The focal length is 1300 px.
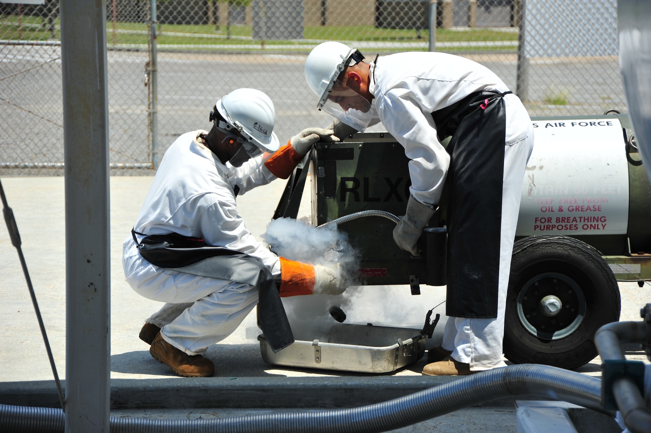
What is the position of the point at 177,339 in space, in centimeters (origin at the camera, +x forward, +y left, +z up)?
(625, 71, -59)

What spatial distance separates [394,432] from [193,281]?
1232 millimetres

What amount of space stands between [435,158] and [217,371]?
169cm

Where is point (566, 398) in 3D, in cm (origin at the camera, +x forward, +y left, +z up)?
(412, -77, -58)

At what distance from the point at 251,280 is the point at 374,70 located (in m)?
1.20

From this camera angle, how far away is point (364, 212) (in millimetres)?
6250

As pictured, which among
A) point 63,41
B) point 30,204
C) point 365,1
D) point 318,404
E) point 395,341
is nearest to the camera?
point 63,41

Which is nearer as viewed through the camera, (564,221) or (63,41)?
(63,41)

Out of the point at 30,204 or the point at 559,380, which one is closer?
the point at 559,380

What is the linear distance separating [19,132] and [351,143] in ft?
42.2

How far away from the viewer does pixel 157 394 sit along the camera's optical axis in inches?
225

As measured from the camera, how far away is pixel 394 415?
443cm

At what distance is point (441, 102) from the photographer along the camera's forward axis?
19.5 ft

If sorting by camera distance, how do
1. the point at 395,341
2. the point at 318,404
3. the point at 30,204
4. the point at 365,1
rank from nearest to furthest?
the point at 318,404, the point at 395,341, the point at 30,204, the point at 365,1

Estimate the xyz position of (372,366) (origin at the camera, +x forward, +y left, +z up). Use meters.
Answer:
(6.23, -0.23, -0.72)

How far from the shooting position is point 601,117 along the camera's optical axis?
22.5 ft

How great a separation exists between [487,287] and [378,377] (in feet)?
2.22

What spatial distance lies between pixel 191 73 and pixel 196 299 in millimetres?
24462

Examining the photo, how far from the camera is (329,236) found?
632 cm

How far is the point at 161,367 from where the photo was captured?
6.61 m

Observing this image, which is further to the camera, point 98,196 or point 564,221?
point 564,221

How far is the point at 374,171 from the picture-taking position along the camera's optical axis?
6387 millimetres

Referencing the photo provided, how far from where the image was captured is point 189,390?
5.72 meters
